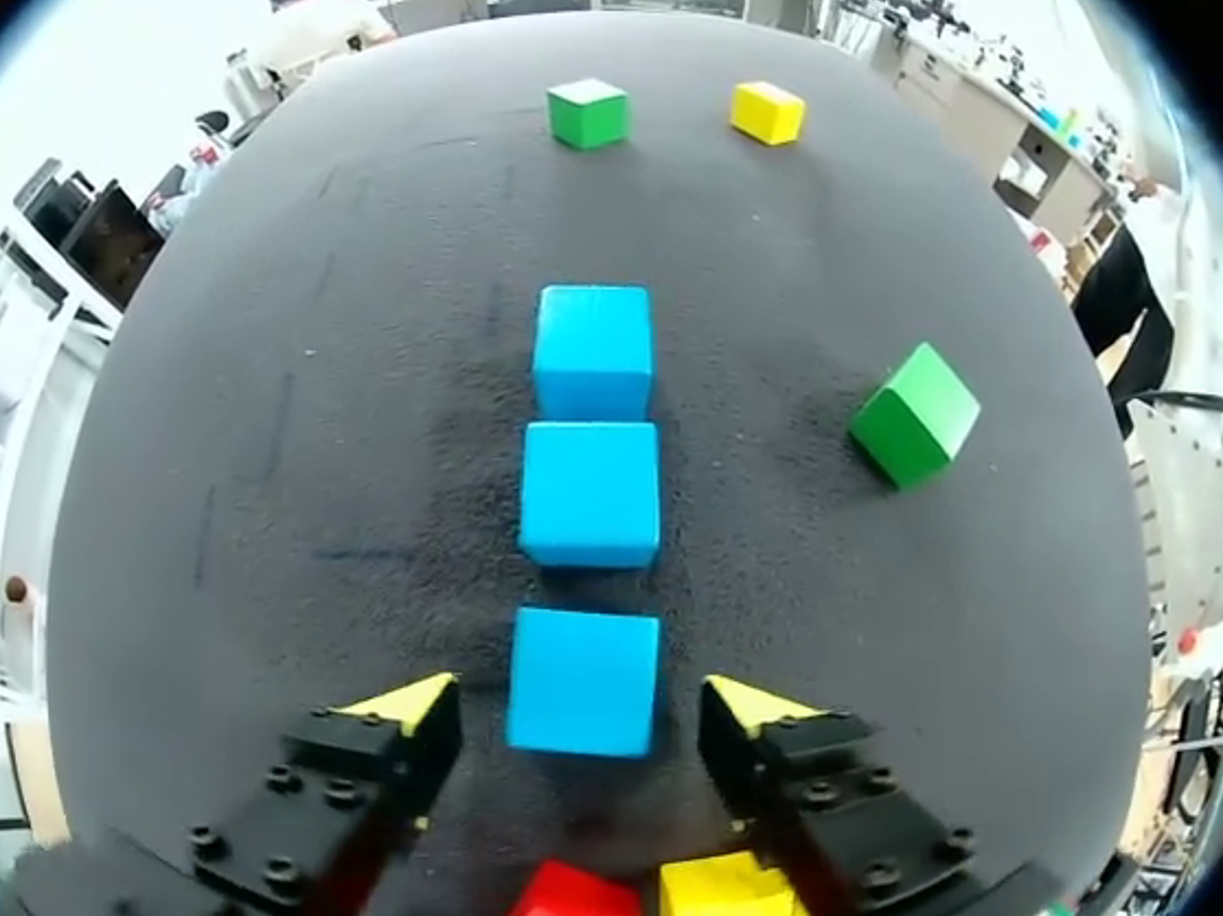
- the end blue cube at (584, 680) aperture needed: 0.03 m
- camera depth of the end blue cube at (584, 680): 0.09 m
